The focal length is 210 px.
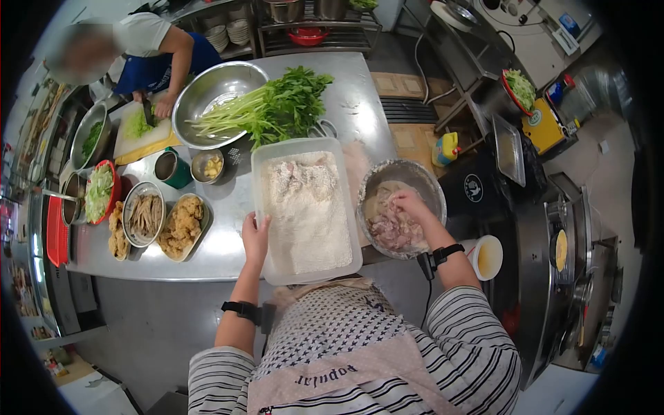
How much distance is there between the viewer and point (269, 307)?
0.412m

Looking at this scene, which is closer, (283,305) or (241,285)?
(241,285)

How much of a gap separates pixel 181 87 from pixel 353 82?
68.8 cm

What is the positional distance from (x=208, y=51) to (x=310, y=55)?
517 mm

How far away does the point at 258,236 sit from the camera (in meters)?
0.465

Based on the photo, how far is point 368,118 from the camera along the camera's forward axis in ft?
2.320

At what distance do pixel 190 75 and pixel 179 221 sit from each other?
24.85 inches

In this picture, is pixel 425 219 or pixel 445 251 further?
pixel 425 219

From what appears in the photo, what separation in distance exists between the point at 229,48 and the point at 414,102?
1.833m

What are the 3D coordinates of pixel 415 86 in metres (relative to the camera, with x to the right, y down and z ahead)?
(0.877, -1.080, 1.686)

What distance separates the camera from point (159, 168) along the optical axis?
53.4 centimetres

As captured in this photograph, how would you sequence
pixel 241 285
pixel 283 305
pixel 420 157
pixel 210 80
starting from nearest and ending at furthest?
pixel 241 285, pixel 283 305, pixel 210 80, pixel 420 157

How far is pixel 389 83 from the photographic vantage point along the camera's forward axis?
1.668m

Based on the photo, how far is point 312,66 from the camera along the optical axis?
0.752 meters

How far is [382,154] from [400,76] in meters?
1.525

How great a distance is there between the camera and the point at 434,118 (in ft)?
5.491

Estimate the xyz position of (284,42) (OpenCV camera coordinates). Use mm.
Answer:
(-376, -1514, 1622)

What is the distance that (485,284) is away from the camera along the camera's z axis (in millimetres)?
1338

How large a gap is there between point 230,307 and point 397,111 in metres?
1.823

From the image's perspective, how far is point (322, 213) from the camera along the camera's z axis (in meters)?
0.592

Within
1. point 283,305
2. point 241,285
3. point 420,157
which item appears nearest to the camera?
point 241,285

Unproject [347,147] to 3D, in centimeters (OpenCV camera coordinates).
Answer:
(7.9, -17.4, 68.7)

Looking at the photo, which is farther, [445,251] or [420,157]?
[420,157]
